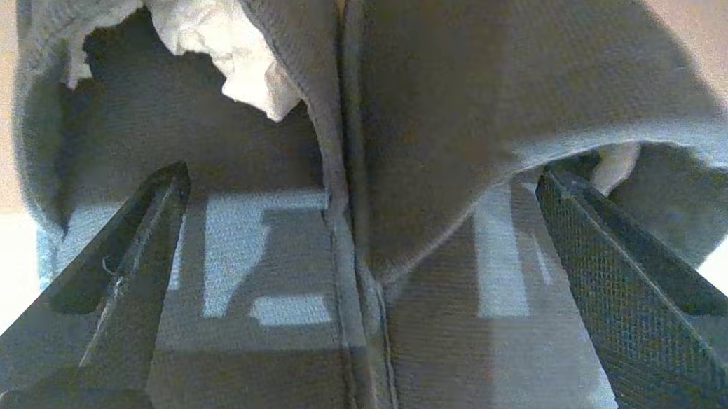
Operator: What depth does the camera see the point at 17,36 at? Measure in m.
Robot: Looks like 0.139 metres.
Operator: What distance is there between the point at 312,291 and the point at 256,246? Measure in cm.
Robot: Looks like 2.2 centimetres.
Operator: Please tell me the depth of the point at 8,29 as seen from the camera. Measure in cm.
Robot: Roughly 13.9 centimetres.
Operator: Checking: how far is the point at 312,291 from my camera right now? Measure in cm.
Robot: Estimated at 13.7 centimetres.
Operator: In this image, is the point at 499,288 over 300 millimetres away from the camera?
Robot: nope
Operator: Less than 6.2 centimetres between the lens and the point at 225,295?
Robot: nope
